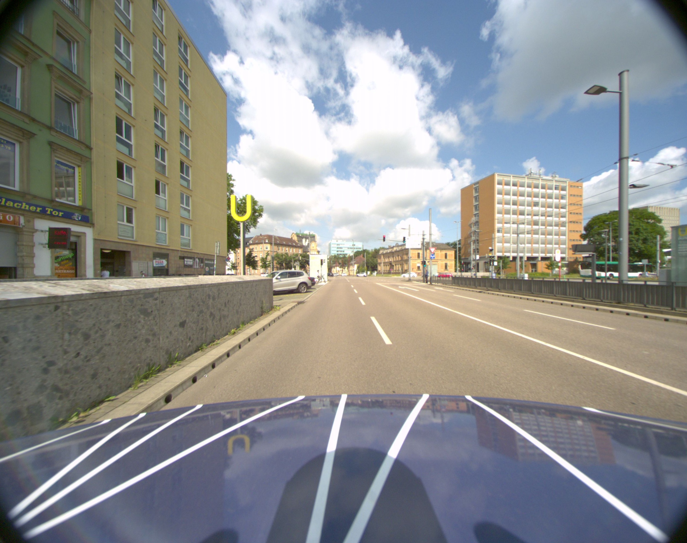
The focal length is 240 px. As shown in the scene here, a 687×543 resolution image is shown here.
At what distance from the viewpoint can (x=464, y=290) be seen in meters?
19.9

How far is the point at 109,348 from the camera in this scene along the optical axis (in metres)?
2.79

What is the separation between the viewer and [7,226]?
987cm

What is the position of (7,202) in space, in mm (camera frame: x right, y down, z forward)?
(-13867, -2939, 9899)

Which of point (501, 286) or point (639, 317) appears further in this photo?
point (501, 286)

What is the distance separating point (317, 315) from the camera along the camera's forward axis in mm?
9286

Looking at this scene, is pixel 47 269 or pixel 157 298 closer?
pixel 157 298

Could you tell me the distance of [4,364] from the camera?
1.93 metres

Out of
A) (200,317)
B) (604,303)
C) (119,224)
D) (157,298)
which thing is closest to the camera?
(157,298)

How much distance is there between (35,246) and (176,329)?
13474mm

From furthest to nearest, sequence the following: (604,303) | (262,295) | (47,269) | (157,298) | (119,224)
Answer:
(119,224), (47,269), (604,303), (262,295), (157,298)

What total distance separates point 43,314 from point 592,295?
612 inches

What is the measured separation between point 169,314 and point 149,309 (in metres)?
0.40

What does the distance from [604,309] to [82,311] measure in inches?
586

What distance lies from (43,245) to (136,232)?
5122 millimetres

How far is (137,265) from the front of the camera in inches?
640

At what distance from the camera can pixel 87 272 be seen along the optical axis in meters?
13.2

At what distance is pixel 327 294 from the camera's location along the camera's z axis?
55.6ft

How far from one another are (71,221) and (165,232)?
6670mm

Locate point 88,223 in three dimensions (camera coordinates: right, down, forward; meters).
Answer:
(-14.00, -2.75, 13.17)

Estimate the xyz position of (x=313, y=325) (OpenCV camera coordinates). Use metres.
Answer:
(-0.97, 1.60, 7.51)

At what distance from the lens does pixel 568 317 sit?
8506 mm
